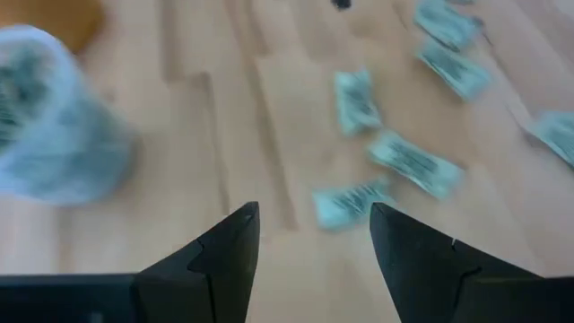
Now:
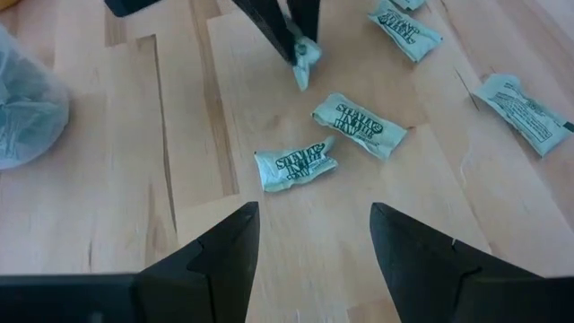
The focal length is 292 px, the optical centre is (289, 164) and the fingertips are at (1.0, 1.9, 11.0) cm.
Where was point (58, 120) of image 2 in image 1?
[121, 158]
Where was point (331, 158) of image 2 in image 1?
[388, 196]
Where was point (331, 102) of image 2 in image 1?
[384, 140]
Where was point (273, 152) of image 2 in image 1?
[330, 191]
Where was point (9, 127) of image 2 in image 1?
[77, 167]
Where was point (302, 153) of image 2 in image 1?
[359, 192]
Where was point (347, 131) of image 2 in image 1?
[403, 169]
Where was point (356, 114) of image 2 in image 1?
[409, 152]
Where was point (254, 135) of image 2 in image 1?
[310, 173]
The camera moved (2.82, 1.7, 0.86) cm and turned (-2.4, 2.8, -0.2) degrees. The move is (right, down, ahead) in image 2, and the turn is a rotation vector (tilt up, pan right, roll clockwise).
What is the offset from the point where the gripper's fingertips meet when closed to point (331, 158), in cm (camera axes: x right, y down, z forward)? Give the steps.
Match in image 1: (388, 196)
Lens distortion: small
Corrected for the turn = (388, 196) rotated by (2.4, -2.8, 0.2) degrees = (372, 184)
Parallax in x = 372 - 331 = 41 px
Pixels from centre = 372 - 289 = 83 px
Depth = (focal length * move right - pixels from centre * move ahead) / parallax = (292 * 2.82 - 83 * 0.86) / 41 = (823.44 - 71.38) / 41 = 752.06 / 41 = 18.3 cm
Right of the camera = (x - centre x) * depth / focal length = (331 - 289) * 18.3 / 292 = 2.6 cm
Down from the camera = (y - centre y) * depth / focal length = (158 - 164) * 18.3 / 292 = -0.4 cm
Offset = (right, down, depth) - fingertips = (2.6, -0.4, 18.3) - (1.0, 1.9, 11.0) = (1.6, -2.3, 7.3) cm
Between the fingers? no
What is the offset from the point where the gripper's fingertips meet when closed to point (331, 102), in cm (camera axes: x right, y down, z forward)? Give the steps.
Match in image 1: (384, 140)
Lens distortion: small
Corrected for the turn = (384, 140) rotated by (2.4, -2.8, 0.2) degrees = (369, 128)
Parallax in x = 369 - 331 = 38 px
Pixels from centre = 369 - 289 = 80 px
Depth = (focal length * move right - pixels from centre * move ahead) / parallax = (292 * 2.82 - 80 * 0.86) / 38 = (823.44 - 68.8) / 38 = 754.64 / 38 = 19.9 cm
Right of the camera = (x - centre x) * depth / focal length = (331 - 289) * 19.9 / 292 = 2.9 cm
Down from the camera = (y - centre y) * depth / focal length = (102 - 164) * 19.9 / 292 = -4.2 cm
Offset = (right, down, depth) - fingertips = (2.9, -4.2, 19.9) - (1.0, 1.9, 11.0) = (1.9, -6.1, 8.9) cm
Between the fingers? no
